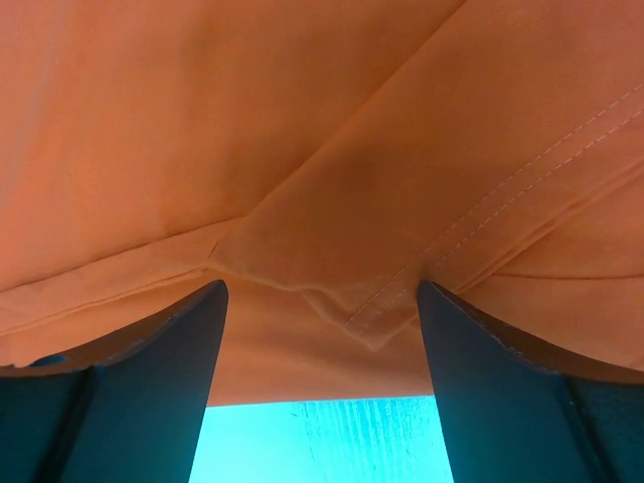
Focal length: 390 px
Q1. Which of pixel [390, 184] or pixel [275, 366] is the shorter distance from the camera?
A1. pixel [390, 184]

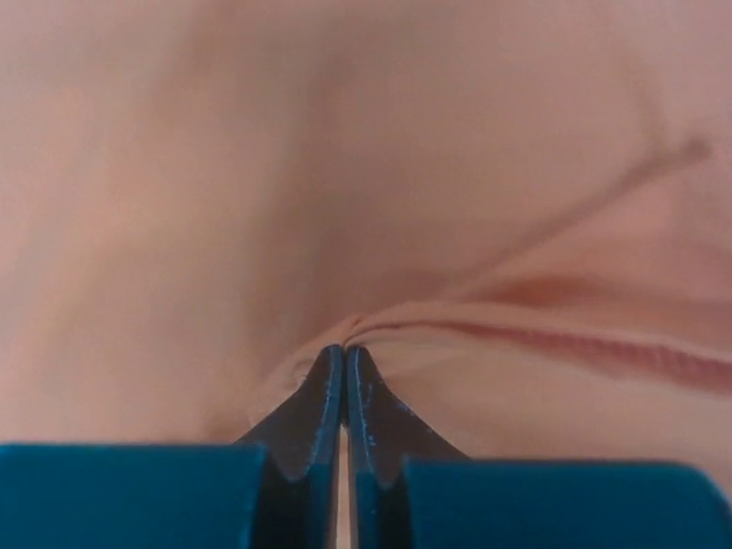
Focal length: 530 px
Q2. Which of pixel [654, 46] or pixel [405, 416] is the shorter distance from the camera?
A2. pixel [405, 416]

